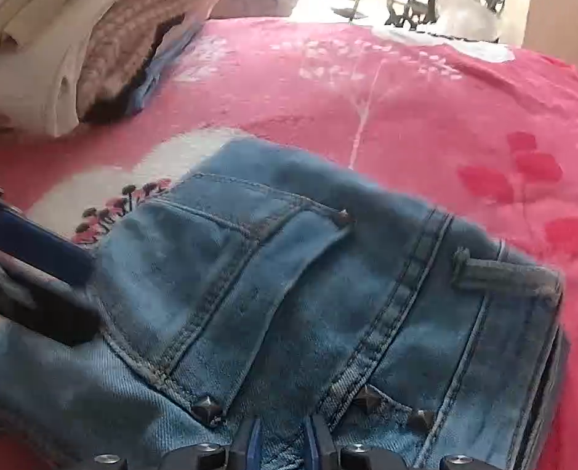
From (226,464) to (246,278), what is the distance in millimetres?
104

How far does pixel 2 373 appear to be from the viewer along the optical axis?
164mm

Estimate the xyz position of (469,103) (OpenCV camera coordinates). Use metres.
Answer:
(0.173, -0.133, 0.411)

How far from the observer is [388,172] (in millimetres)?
328

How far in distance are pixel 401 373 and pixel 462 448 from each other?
0.125ft

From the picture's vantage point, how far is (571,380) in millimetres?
191

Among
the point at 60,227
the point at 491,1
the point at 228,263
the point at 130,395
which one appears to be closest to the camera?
the point at 130,395

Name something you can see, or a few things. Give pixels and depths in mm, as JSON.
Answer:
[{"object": "pink bed blanket", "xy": [567, 113], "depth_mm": 416}]

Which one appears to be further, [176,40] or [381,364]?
[176,40]

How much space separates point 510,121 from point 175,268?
34.8 centimetres

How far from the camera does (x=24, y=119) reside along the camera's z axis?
12.59 inches

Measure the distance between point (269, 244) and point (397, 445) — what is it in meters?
0.10

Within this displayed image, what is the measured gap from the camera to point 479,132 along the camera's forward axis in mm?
374

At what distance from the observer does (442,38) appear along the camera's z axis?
54.5 centimetres

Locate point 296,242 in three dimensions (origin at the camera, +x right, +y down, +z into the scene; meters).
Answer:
(0.003, 0.003, 0.210)

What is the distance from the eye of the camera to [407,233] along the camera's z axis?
0.697 ft

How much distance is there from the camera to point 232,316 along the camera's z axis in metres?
0.17

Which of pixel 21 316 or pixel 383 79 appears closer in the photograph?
pixel 21 316
